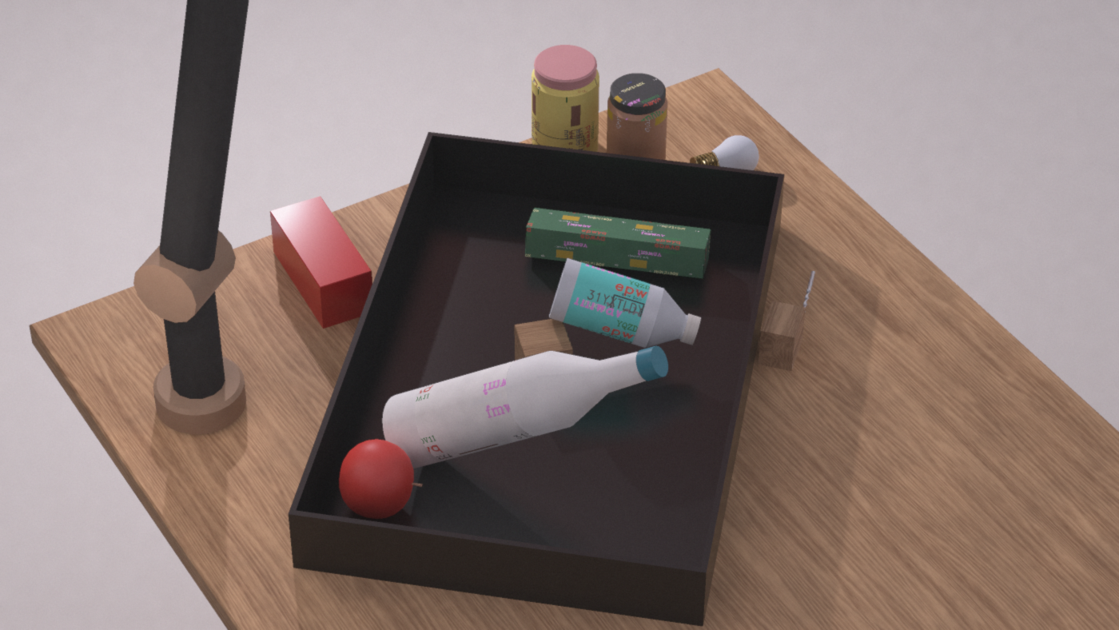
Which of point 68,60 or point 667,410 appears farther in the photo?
point 68,60

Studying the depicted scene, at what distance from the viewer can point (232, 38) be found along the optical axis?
7.569ft

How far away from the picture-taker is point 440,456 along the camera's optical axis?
2556mm

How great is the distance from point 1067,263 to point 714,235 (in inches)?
42.91

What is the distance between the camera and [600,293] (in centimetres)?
265.3

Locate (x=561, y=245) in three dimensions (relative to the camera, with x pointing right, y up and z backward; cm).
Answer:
(0.2, 7.6, -281.9)

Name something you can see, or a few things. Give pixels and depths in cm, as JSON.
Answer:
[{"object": "box", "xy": [320, 261], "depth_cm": 275.5}]

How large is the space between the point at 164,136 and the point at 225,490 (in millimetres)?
1532

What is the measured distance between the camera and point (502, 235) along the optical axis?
2875 mm

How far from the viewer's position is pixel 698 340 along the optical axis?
2.747 metres

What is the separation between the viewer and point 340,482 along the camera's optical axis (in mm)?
2525

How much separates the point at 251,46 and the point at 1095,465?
198.2 centimetres

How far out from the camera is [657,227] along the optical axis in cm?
282.8

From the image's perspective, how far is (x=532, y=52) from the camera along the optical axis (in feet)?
13.744

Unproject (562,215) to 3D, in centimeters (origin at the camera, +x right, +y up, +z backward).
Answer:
(0.3, 10.9, -284.3)

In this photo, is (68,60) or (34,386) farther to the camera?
(68,60)

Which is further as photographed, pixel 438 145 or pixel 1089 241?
pixel 1089 241

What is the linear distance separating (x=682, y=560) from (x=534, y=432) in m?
0.189
